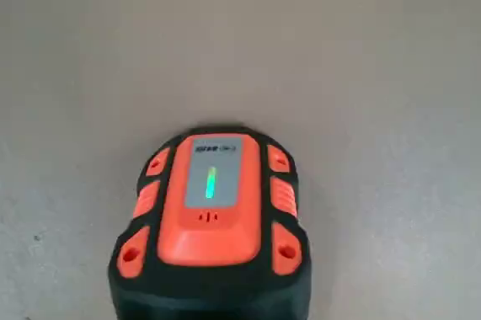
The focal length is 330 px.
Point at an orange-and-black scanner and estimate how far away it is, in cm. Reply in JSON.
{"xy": [210, 269], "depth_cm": 10.0}
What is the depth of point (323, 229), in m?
0.177
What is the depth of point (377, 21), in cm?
14.9
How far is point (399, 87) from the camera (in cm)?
15.7
